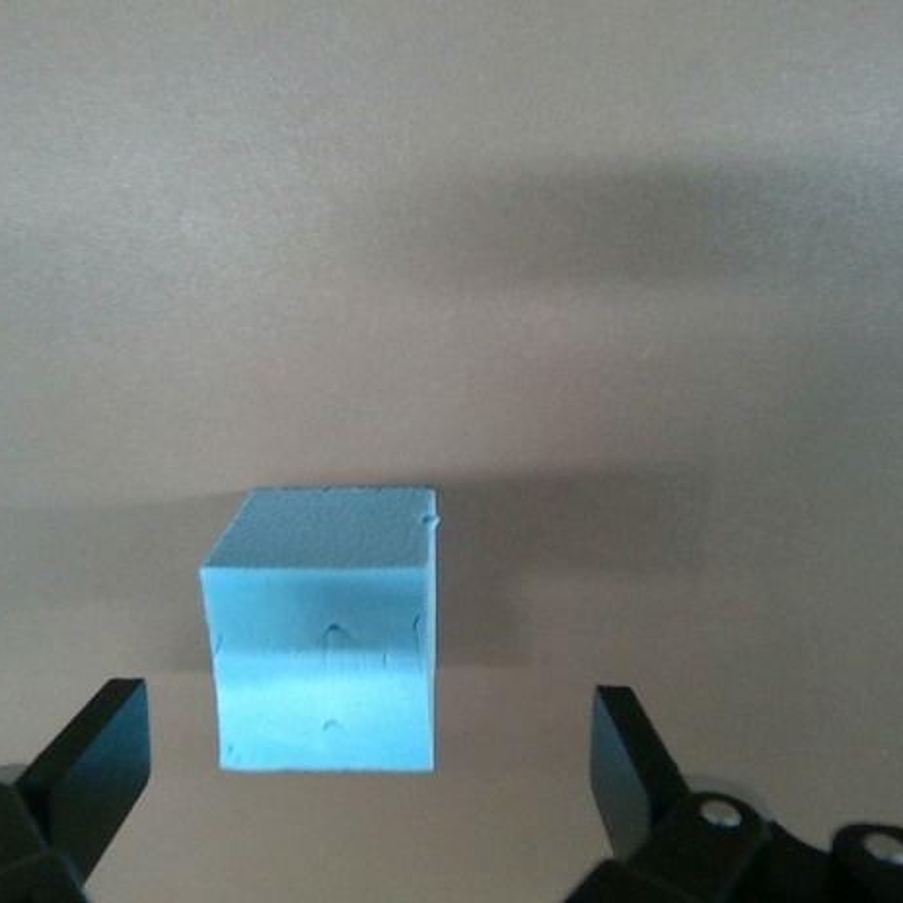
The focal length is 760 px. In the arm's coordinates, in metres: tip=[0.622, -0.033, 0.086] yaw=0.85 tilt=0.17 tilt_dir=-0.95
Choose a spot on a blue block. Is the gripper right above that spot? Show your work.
Blue block: at (324, 629)
Spot straight below the gripper: (382, 660)
Gap right in the image ≈ -0.014 m
Gap up in the image ≈ 0.009 m
Image right, in the arm's axes = (cos(yaw), sin(yaw)) = (cos(0.85), sin(0.85)) = (0.660, 0.751)
Image up, in the arm's axes = (-sin(yaw), cos(yaw)) = (-0.751, 0.660)
Move = gap right × image right + gap up × image up = -0.014 × (0.660, 0.751) + 0.009 × (-0.751, 0.660) = (-0.016, -0.005) m
Goal = tip + move = (0.622, -0.033) + (-0.016, -0.005) = (0.606, -0.038) m
Length of the move = √((-0.016)² + (-0.005)²) = 0.017 m
Lined up (within 0.02 m)? 0.017 < 0.02, so yes
